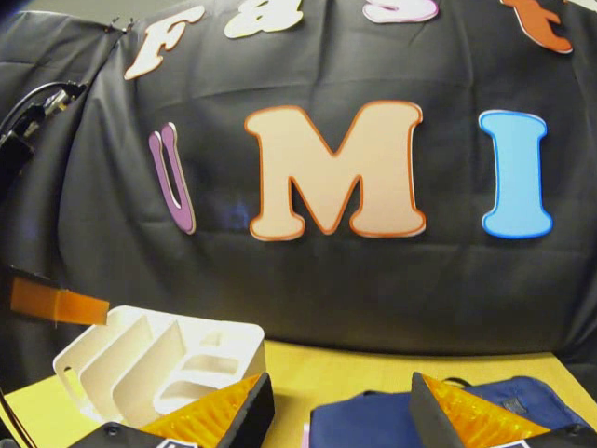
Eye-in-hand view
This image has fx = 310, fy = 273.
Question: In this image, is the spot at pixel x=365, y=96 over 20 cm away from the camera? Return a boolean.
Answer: True

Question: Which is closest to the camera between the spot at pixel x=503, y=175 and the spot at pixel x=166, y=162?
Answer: The spot at pixel x=503, y=175

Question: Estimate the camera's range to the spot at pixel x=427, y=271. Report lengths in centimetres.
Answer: 55.0 cm

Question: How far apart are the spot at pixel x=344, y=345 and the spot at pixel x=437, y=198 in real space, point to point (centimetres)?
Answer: 41.3 cm

